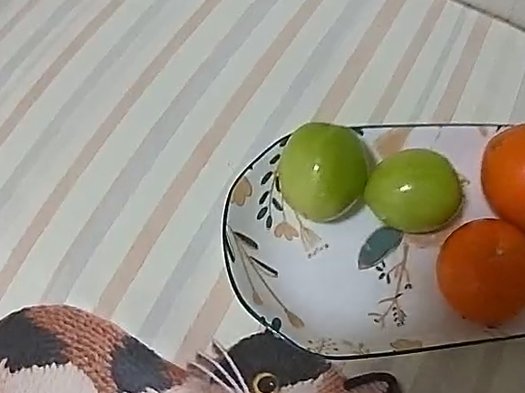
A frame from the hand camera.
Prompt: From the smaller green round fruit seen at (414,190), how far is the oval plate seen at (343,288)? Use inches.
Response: 3.1 inches

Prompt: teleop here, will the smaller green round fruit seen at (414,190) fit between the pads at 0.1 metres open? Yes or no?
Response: yes

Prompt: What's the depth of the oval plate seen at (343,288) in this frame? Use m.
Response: 0.359 metres

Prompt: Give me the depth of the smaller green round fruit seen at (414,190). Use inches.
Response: 13.4 inches

